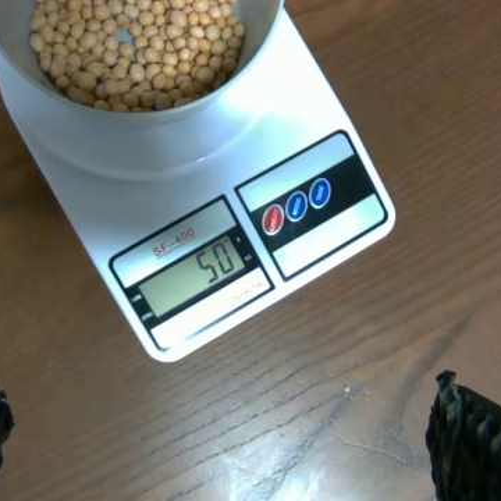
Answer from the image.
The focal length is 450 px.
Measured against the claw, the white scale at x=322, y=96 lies right.
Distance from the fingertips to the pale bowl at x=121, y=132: 0.137 meters.
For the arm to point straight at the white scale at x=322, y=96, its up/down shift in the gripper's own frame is 0.041 meters up.
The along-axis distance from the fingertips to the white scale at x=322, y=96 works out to 0.179 meters.
